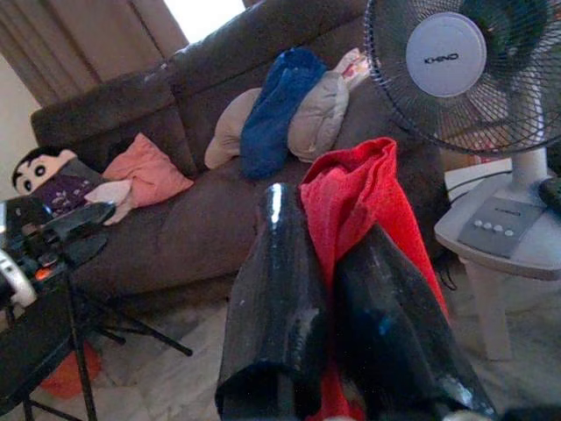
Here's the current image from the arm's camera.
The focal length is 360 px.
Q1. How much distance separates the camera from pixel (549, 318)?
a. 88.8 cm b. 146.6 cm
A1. a. 88.8 cm

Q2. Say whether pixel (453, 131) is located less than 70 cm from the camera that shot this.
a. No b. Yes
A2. b. Yes

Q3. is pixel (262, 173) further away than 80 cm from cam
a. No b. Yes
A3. b. Yes

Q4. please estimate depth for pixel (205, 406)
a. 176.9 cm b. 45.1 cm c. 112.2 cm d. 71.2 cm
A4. c. 112.2 cm

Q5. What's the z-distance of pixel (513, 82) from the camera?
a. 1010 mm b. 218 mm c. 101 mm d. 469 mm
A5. d. 469 mm

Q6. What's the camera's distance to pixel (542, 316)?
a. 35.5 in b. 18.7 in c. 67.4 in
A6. a. 35.5 in

